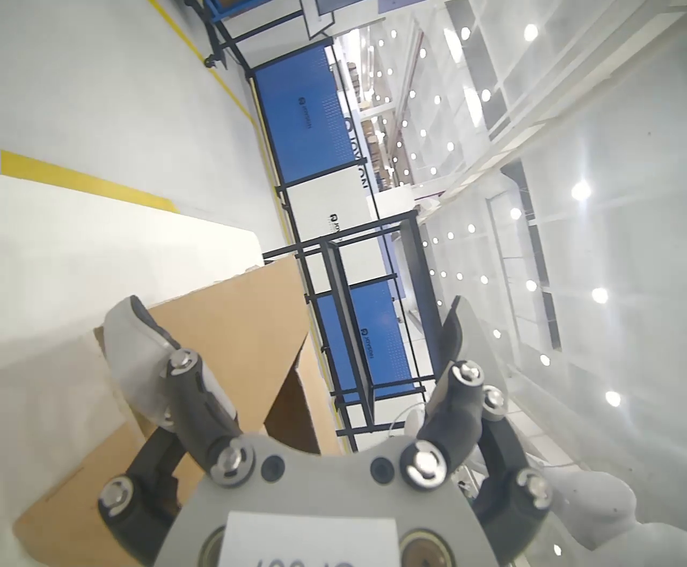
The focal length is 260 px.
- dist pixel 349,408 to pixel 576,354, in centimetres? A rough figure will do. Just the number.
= 446
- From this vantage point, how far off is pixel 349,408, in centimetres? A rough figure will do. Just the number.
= 336
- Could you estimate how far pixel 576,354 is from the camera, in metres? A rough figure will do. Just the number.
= 4.47
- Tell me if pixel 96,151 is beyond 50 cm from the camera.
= yes
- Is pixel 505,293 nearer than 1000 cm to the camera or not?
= yes
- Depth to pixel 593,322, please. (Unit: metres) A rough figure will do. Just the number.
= 4.06
